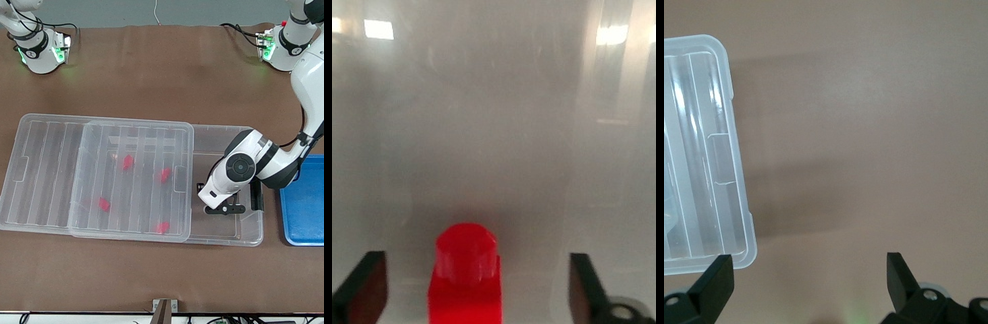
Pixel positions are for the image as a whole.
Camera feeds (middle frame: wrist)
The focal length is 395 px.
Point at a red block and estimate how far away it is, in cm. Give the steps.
Pixel: (467, 313)
Edges: (427, 296), (501, 295)
Size in pixels = √((501 - 427)² + (296 - 295)²) = 74 px
True size ≈ 3.0 cm
Depth = focal length × true size / size in pixels = 395 × 3.0 / 74 = 16.0 cm
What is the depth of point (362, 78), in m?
0.174
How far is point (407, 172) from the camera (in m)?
0.184
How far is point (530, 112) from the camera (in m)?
0.179
